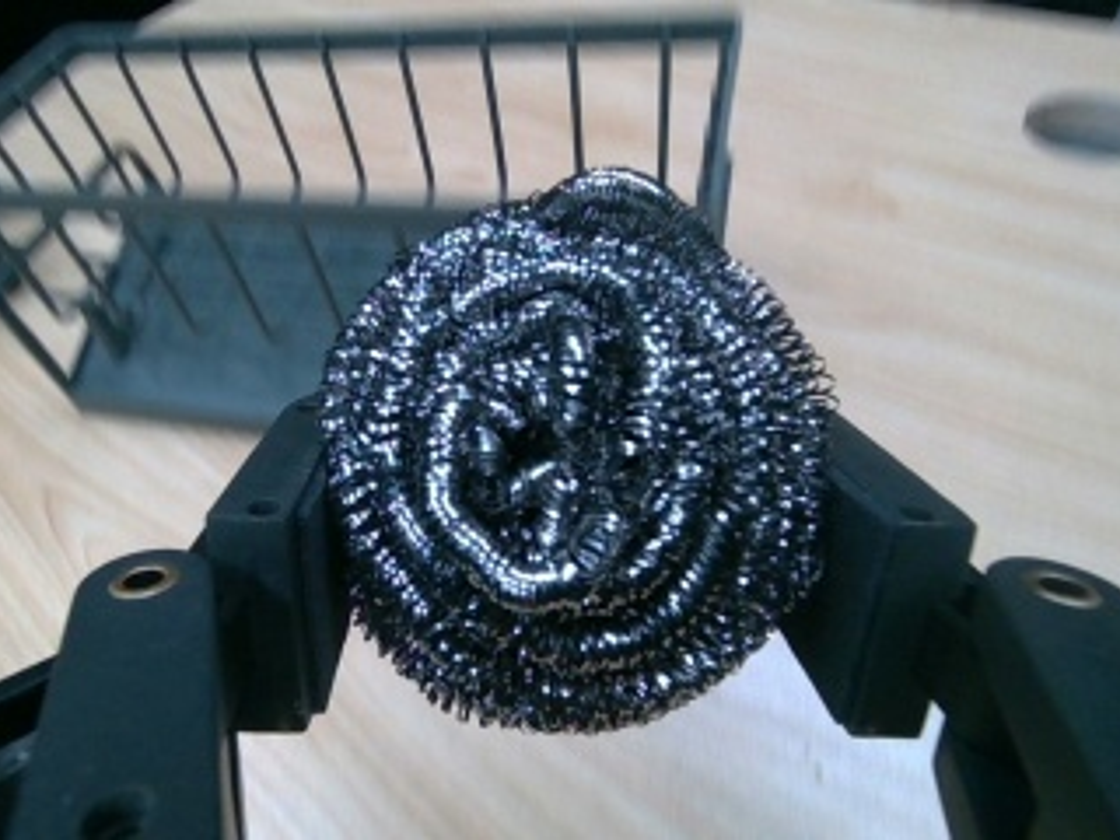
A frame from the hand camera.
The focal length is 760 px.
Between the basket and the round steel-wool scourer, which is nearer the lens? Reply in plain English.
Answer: Of the round steel-wool scourer and the basket, nearest the camera position is the round steel-wool scourer.
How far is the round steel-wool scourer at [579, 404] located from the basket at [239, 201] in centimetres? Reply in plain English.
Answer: The actual distance between the round steel-wool scourer at [579, 404] and the basket at [239, 201] is close to 15.0 cm.
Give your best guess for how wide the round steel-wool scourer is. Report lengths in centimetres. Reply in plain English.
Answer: To fit around the round steel-wool scourer, the fingers should spread 5.6 cm.
